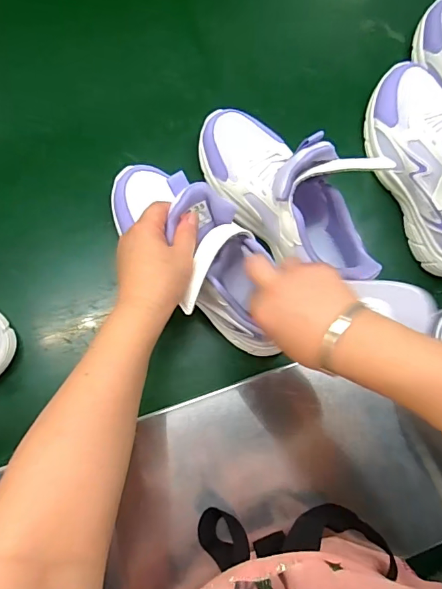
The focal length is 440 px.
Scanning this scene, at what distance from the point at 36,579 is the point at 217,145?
1.347 feet

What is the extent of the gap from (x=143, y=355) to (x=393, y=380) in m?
0.177

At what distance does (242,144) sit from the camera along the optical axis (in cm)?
47.6

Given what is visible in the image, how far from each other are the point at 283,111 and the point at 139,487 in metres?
0.492

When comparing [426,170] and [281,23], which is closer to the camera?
[426,170]

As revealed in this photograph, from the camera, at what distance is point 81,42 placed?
1.773 feet

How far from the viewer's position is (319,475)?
26.21 inches

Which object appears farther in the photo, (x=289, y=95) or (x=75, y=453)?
(x=289, y=95)

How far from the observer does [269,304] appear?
0.321 meters

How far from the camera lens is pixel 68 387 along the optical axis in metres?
0.299

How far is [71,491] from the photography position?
0.254m

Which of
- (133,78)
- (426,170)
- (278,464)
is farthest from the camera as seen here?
(278,464)

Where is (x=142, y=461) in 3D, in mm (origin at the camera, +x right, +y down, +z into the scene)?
(-102, 218, 557)

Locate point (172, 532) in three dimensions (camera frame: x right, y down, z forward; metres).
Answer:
(-0.062, 0.306, 0.539)

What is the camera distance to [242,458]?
61.4cm

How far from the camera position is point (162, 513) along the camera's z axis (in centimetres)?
54.5

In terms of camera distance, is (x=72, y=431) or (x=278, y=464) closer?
(x=72, y=431)

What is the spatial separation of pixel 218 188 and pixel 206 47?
0.599 feet

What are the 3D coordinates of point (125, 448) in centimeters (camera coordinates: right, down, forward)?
(-6.6, 10.7, 29.6)

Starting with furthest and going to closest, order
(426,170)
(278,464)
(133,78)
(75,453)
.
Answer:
(278,464)
(133,78)
(426,170)
(75,453)

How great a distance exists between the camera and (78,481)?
259mm

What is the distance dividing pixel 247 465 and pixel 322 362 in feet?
1.209

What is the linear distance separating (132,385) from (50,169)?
0.988 ft
